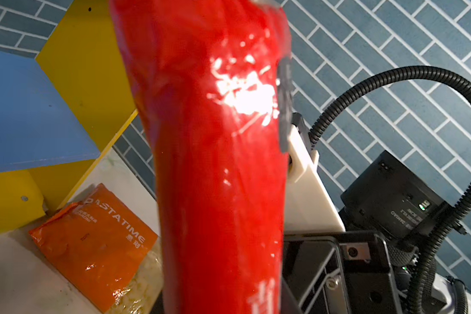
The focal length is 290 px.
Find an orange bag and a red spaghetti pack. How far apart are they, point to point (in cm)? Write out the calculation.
Orange bag: pixel (94, 241), depth: about 44.0 cm
Red spaghetti pack: pixel (203, 44), depth: about 4.7 cm
Difference across the image: about 26.7 cm
Depth difference = 44.0 - 4.7 = 39.3 cm
Distance = sqrt(difference across the image^2 + depth difference^2) = sqrt(26.7^2 + 39.3^2) = 47.5 cm
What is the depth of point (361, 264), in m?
0.173
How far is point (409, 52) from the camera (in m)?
0.595
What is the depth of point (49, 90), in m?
0.448
